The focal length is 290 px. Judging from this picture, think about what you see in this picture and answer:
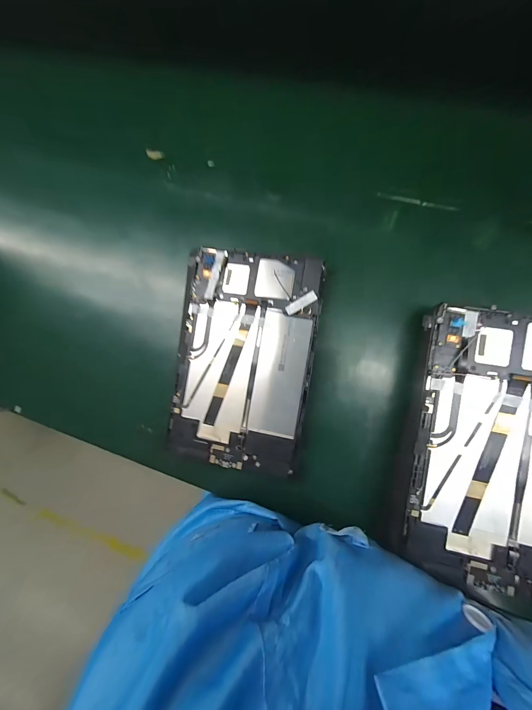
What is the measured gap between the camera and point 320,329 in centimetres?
31.3

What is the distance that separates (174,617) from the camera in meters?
0.149

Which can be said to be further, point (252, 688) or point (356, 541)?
point (356, 541)

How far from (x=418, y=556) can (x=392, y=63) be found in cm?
68.0

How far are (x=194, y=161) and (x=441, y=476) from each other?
444 millimetres

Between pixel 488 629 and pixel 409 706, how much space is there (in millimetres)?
100

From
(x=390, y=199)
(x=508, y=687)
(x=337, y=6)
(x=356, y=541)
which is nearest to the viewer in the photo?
(x=508, y=687)

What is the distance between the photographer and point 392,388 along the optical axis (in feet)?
1.020

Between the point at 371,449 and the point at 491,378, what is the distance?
0.127 m

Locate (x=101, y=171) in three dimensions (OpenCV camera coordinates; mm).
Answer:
(-425, -475, 759)

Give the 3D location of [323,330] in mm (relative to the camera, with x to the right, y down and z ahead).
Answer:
(62, -26, 314)

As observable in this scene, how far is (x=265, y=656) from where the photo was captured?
14.7 centimetres

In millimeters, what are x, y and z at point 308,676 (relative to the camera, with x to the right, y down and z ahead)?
(21, 162, 147)

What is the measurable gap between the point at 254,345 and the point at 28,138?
0.715 metres

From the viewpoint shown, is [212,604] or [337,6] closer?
[212,604]

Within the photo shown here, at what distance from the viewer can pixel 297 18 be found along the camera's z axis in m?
0.448

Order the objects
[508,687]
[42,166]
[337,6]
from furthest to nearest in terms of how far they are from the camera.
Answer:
[42,166] → [337,6] → [508,687]

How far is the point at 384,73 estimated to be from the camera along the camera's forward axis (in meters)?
0.477

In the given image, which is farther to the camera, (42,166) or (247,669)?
(42,166)

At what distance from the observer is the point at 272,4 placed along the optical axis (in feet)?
1.419

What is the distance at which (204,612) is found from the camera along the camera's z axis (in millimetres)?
151

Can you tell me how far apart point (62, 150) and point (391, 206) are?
0.767 meters

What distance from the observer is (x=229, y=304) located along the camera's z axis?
0.328 m
